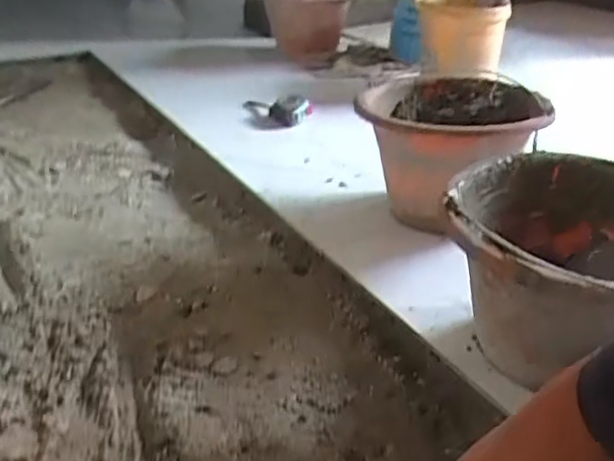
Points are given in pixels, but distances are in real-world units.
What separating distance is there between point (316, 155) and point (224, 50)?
3.262 feet

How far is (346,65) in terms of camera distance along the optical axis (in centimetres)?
166.5

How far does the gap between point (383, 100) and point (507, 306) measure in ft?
1.546

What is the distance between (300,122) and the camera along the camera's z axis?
130.4cm

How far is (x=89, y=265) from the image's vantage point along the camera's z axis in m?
0.925

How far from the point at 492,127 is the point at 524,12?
2154 millimetres

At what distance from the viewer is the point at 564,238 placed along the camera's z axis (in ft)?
2.315

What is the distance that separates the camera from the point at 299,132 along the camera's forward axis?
1.283 meters

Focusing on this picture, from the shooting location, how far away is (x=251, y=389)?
68.9 centimetres

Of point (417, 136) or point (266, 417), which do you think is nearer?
point (266, 417)

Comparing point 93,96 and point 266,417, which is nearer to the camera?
point 266,417

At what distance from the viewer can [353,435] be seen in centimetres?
63.0

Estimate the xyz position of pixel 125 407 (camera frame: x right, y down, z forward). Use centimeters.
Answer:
(-18.8, 18.4, 67.2)

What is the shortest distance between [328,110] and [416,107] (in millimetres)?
333

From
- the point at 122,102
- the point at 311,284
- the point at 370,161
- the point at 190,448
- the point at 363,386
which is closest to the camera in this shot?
the point at 190,448

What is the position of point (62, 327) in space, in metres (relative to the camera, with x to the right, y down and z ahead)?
(-0.298, 0.118, 0.793)

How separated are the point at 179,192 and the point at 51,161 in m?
0.257

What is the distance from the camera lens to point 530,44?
5.509ft

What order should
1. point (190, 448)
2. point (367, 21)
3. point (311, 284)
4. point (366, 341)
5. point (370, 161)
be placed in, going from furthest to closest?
point (367, 21)
point (370, 161)
point (311, 284)
point (366, 341)
point (190, 448)

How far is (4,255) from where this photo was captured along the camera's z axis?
95.1cm

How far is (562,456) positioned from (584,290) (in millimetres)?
227

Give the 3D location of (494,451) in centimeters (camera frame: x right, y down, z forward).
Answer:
(8.8, 10.3, 29.4)
